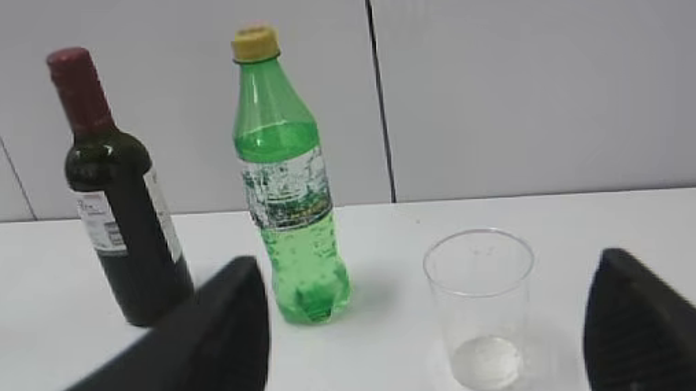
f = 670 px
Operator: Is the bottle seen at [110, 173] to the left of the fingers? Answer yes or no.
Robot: yes
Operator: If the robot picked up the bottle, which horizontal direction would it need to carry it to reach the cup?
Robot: right
